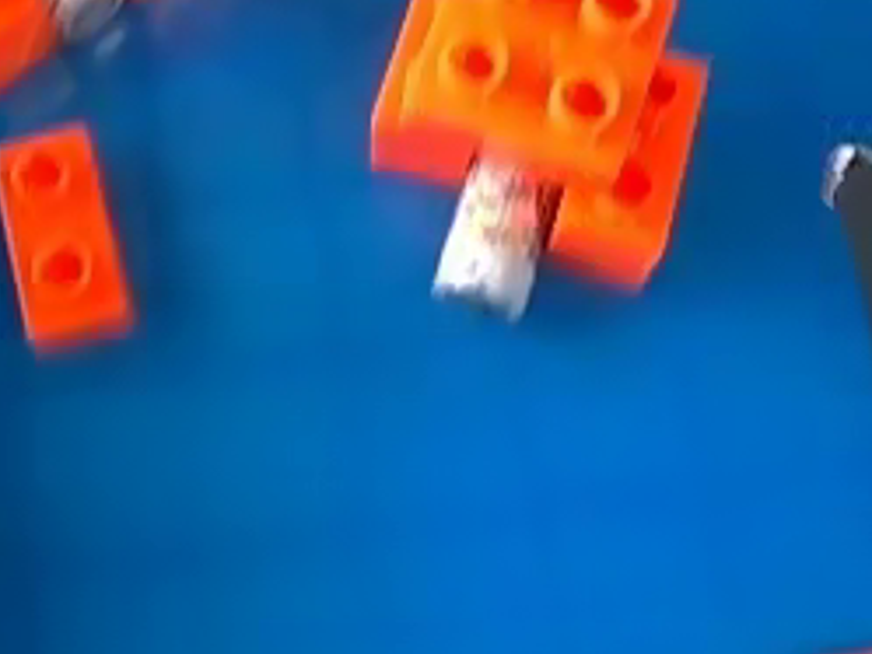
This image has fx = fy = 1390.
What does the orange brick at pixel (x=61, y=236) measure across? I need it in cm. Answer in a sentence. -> From the image, the width of the orange brick at pixel (x=61, y=236) is estimated at 1.5 centimeters.
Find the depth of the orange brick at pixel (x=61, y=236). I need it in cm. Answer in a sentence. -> Along the camera's viewing axis, the orange brick at pixel (x=61, y=236) is 20.1 centimeters out.
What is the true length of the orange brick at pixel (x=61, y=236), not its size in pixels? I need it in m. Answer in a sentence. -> The estimate for the length of the orange brick at pixel (x=61, y=236) is 0.031 meters.
